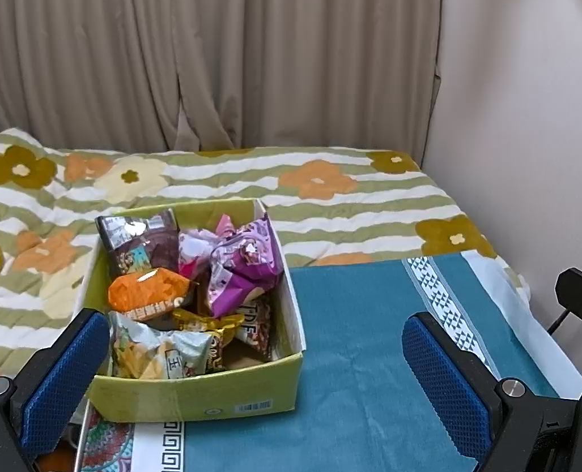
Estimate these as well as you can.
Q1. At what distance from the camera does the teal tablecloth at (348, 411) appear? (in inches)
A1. 15.8 in.

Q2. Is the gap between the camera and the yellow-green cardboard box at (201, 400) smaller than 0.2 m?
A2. No.

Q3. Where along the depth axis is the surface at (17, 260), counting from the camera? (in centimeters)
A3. 74.9 cm.

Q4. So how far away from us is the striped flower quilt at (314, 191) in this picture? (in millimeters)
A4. 1198 mm.

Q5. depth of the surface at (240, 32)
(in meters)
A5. 1.212 m.

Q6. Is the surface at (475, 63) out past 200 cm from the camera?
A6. No.

